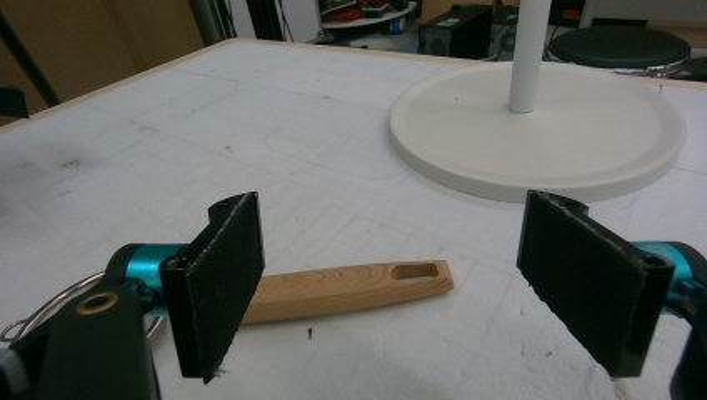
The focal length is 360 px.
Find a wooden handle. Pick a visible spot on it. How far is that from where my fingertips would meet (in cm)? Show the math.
Where the fingertips would meet: pixel (381, 220), depth ≈ 11.2 cm
Wooden handle: pixel (320, 292), depth ≈ 16.5 cm
Forward = object depth - fingertip depth = 16.5 - 11.2 = 5.3 cm
Right of the fingertips ≈ -2.3 cm
Down from the fingertips ≈ 3.6 cm
Distance = sqrt(forward^2 + right^2 + down^2) = sqrt(5.3^2 + (-2.3)^2 + 3.6^2) = 6.8 cm
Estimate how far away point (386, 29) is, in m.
2.75
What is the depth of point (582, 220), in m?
0.08
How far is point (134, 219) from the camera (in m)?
0.26
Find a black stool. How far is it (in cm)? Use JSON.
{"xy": [641, 52], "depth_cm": 87.4}
